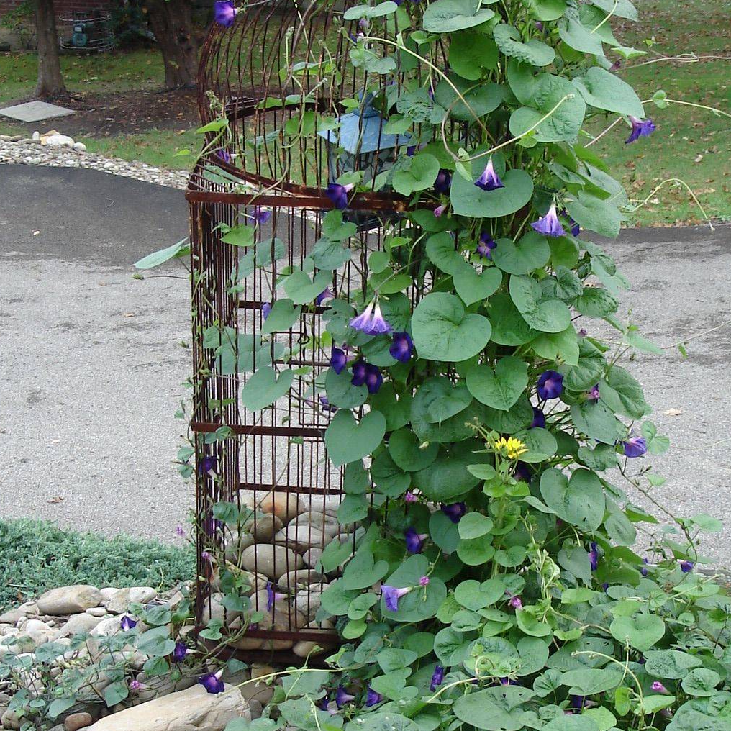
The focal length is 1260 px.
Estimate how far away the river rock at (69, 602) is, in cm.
408.6
